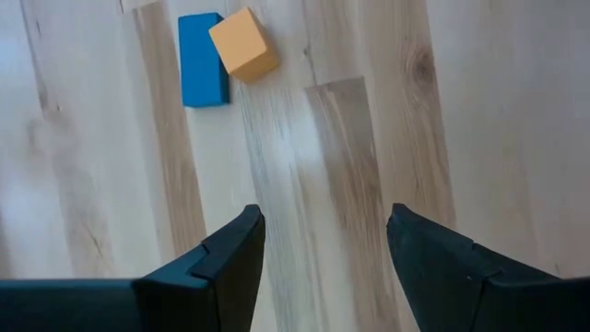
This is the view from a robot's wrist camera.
Question: Which gripper-frame move puts the fingers right at the blue block at 202,59? (in meters) Answer in a sentence.
Answer: The fingertips need to go 0.074 m left, 0.056 m up and 0.116 m forward.

